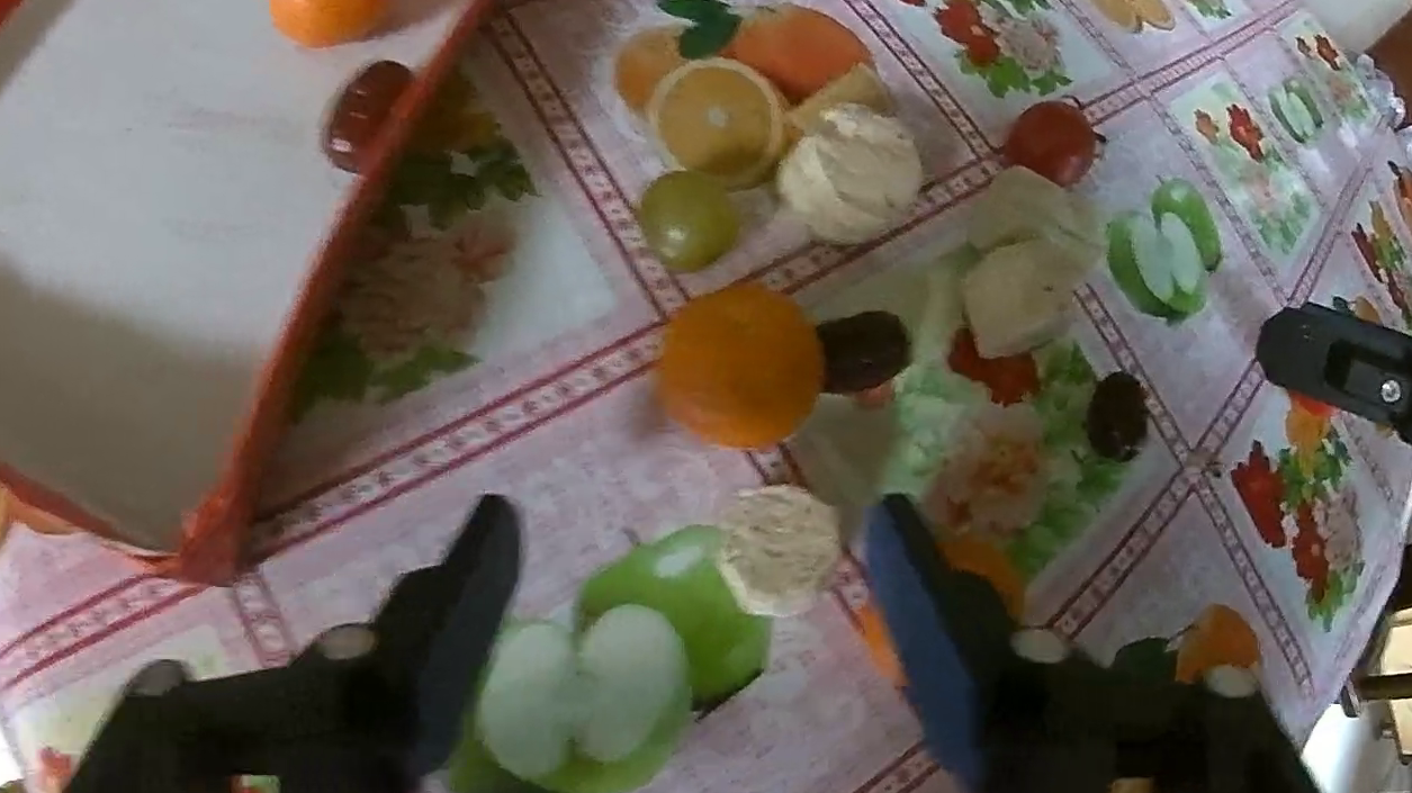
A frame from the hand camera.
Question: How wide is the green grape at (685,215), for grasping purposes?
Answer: 0.022 meters

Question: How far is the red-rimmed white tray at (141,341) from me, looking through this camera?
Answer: 0.128 meters

